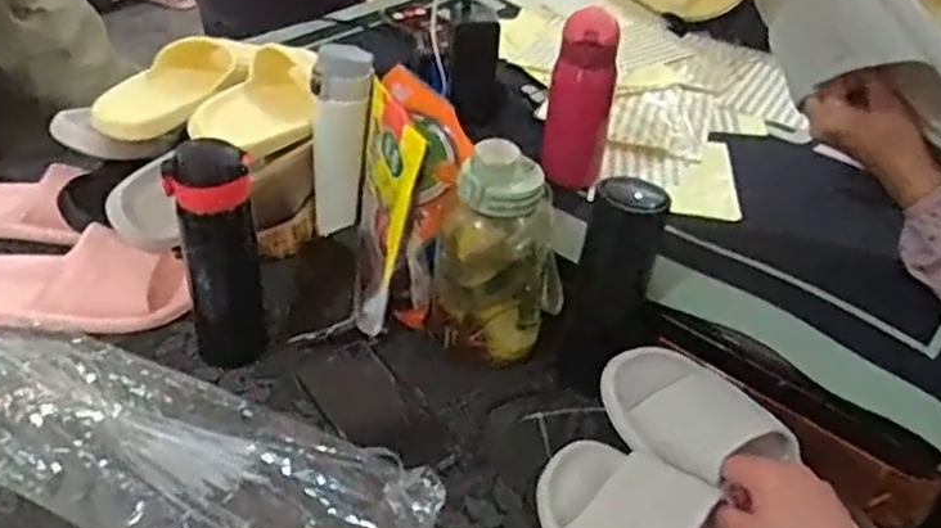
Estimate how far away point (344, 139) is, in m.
0.844
